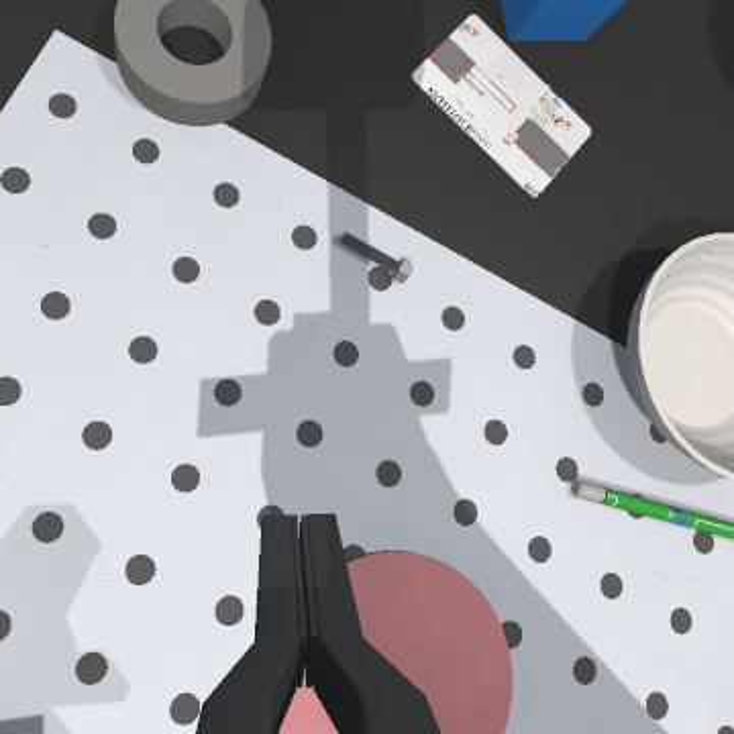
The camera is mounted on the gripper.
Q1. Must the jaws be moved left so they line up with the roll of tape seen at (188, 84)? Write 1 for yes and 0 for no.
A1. 1

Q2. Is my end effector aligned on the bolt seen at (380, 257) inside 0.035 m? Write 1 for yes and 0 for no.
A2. 0

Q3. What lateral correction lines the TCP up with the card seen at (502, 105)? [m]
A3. 0.118 m right

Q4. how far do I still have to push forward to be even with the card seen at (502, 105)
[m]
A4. 0.241 m

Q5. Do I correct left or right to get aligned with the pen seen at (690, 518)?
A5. Right

